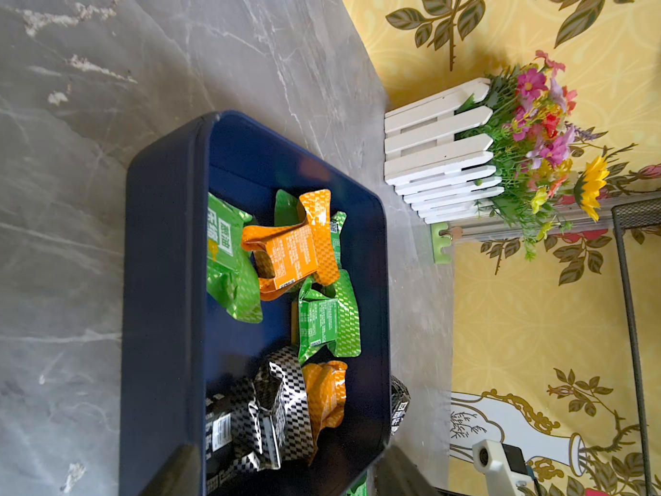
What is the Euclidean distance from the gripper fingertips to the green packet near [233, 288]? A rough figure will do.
Approximately 11 cm
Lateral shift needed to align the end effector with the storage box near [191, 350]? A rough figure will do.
Left: 3 cm
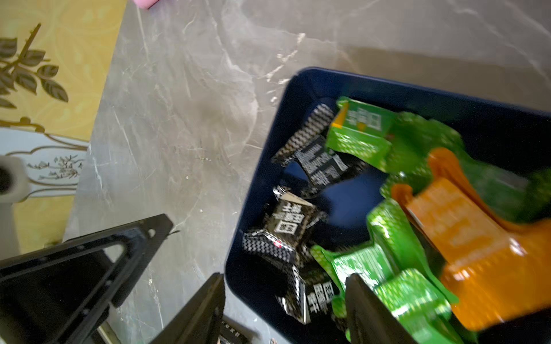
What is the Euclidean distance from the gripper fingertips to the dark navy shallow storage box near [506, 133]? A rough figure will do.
Approximately 17 cm
